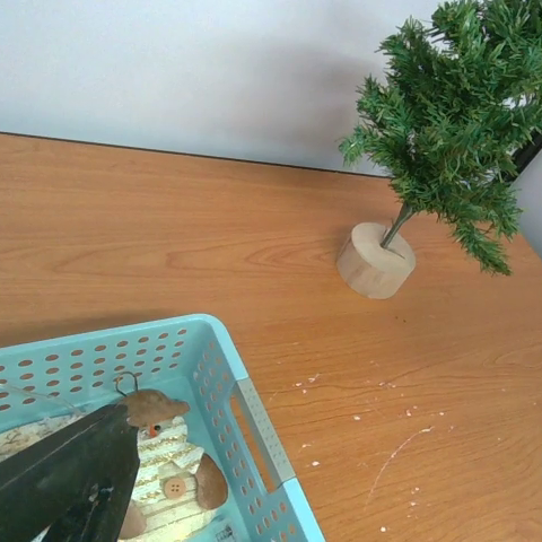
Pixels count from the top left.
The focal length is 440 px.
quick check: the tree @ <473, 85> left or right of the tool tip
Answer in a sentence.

Relative to my fingers, the tree @ <473, 85> is on my right.

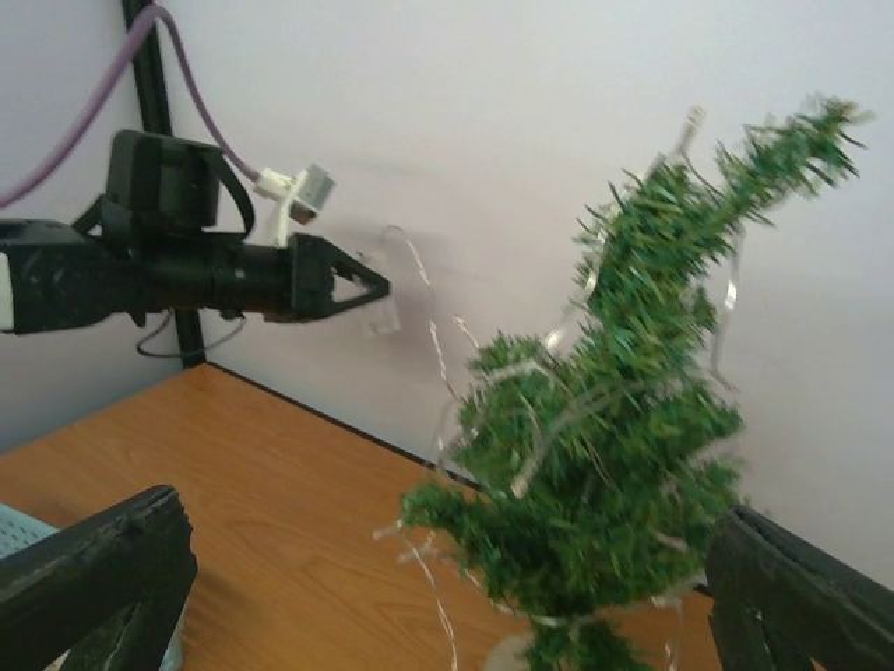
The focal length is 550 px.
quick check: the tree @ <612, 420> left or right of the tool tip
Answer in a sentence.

Relative to my fingers, the tree @ <612, 420> is on my right.

